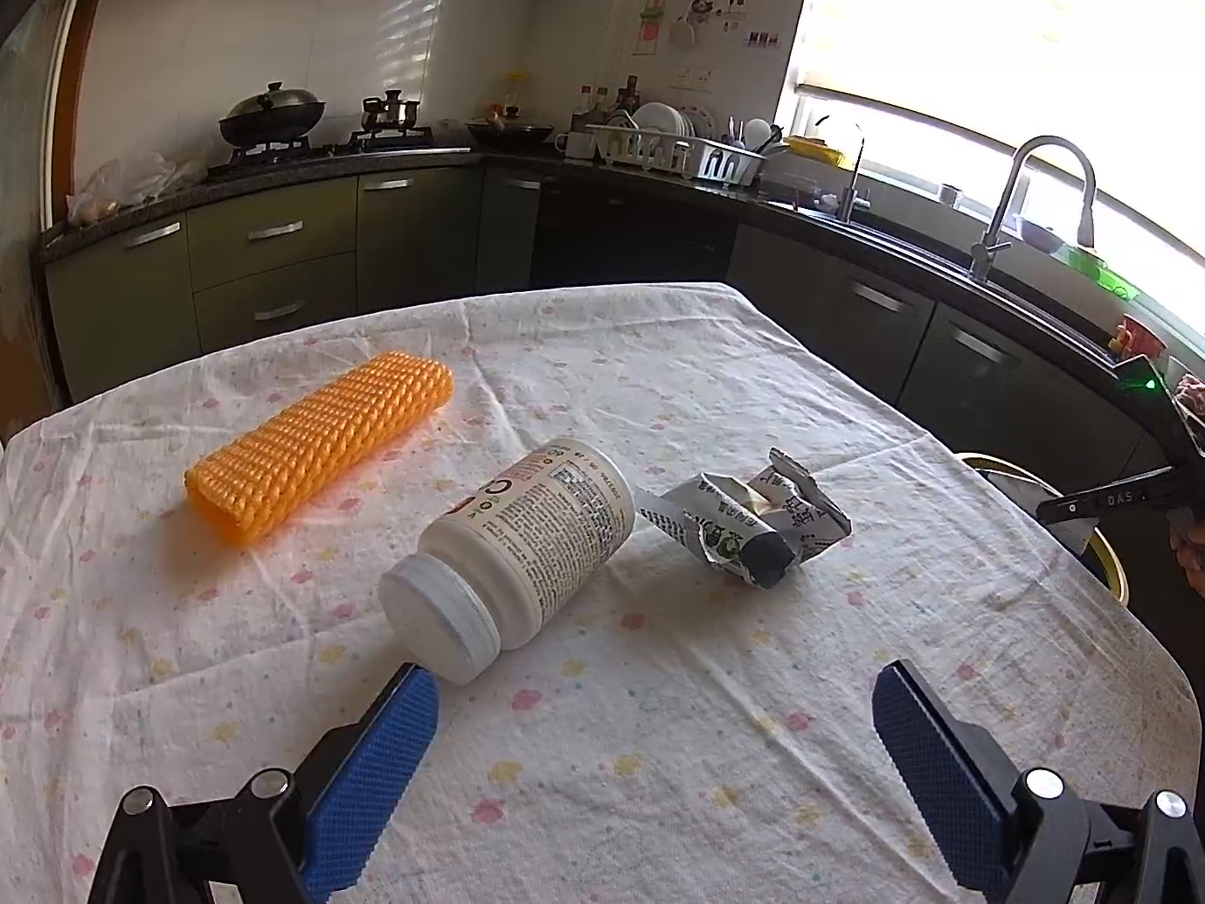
Sorting objects by depth in ascending order, with depth measured from the camera, which comes last, the sink tap @ (981,256) or the white pill bottle @ (490,572)? The sink tap
If the orange ridged block @ (252,481) were stacked directly on top of the sink tap @ (981,256), which way would the orange ridged block @ (252,481) have to shift sideways in the image: right or left? Right
In a depth map coloured red for near and blue for far, would the sink tap @ (981,256) be redder than the orange ridged block @ (252,481)? No
In a swap of the white pill bottle @ (490,572) and the sink tap @ (981,256), is the white pill bottle @ (490,572)'s trip across the image toward the right or left? Right
With a dark bar growing down from the image's top, would the orange ridged block @ (252,481) stay uncovered longer than the sink tap @ (981,256)? Yes
Copying the photo's arrangement of the white pill bottle @ (490,572) and the orange ridged block @ (252,481) onto a shelf, which side would the white pill bottle @ (490,572) occupy, right or left? Right
